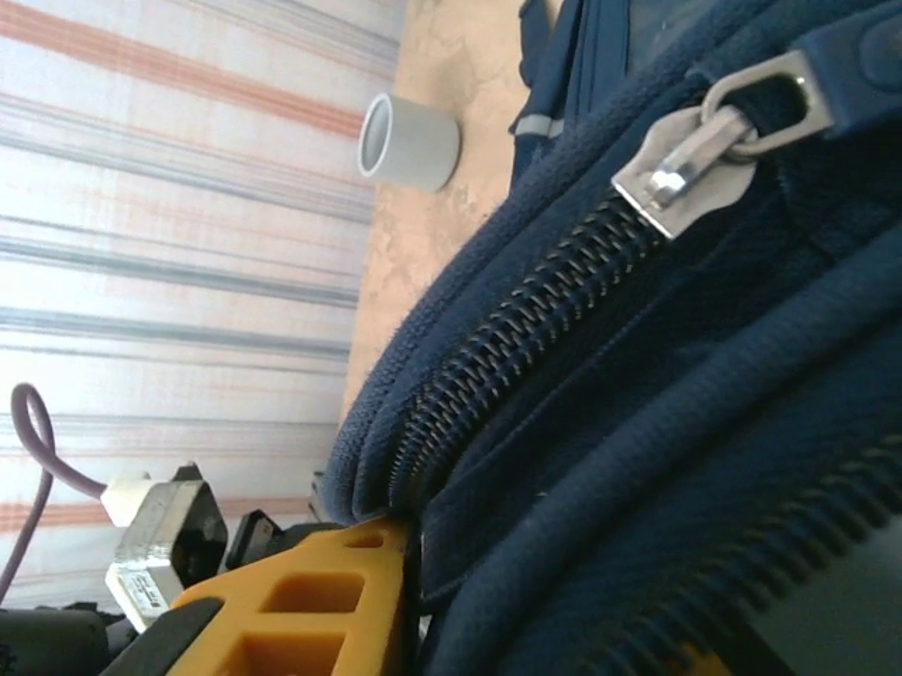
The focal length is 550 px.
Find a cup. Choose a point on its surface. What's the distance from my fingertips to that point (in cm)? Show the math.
Where the fingertips would meet: at (459, 545), depth ≈ 9.4 cm
Cup: at (409, 140), depth ≈ 47.9 cm
Ahead = object depth - fingertip depth = 47.9 - 9.4 = 38.5 cm
Right of the fingertips ≈ -3.9 cm
Down from the fingertips ≈ -20.7 cm
Distance = sqrt(ahead^2 + right^2 + down^2) = sqrt(38.5^2 + (-3.9)^2 + (-20.7)^2) = 43.9 cm
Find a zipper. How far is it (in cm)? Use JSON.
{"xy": [564, 296], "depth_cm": 6.6}
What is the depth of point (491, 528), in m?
0.072
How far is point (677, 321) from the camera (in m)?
0.065
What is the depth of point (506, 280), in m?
0.068
